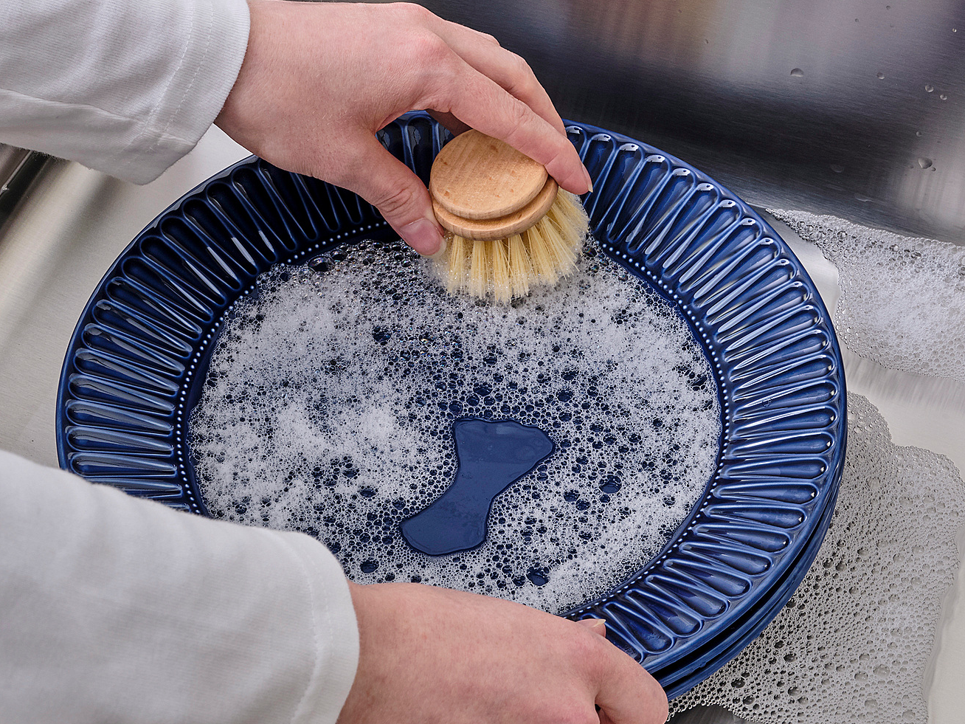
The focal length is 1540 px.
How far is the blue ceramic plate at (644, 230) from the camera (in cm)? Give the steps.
Endpoints: (129, 244), (834, 507)
Physical size ≈ 34.9 cm
Size in the image = √((834 - 129)² + (507 - 244)²) = 752 px
Distance from the camera = focal length × physical size / size in the image = 1540 × 34.9 / 752 = 71.5 cm
